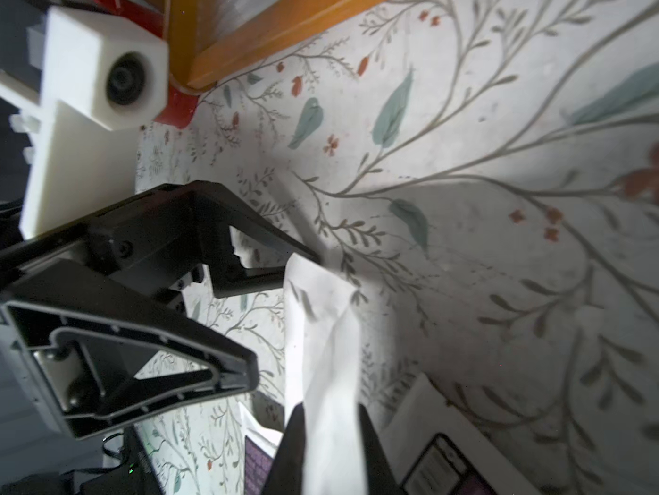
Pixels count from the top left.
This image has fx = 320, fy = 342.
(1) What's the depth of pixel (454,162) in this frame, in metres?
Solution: Approx. 0.12 metres
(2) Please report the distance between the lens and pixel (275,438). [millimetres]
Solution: Approx. 183 millimetres
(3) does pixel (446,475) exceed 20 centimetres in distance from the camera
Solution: No
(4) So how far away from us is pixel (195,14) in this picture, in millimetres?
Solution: Approx. 249 millimetres
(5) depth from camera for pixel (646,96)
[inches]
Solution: Approx. 3 inches
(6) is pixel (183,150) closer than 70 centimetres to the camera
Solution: Yes
